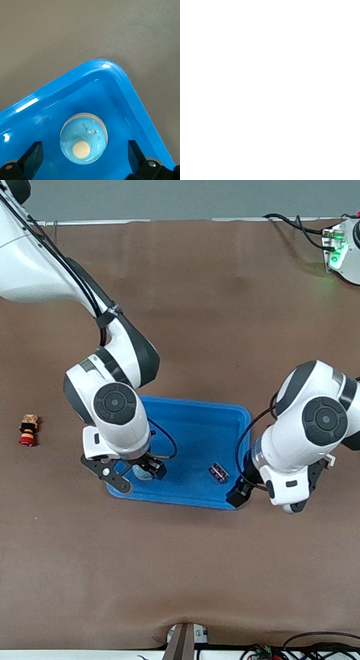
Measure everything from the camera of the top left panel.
width of the bell @ 84,139 in scene (inches):
2.4
camera-to-bell @ 84,139 distance (inches):
6.6
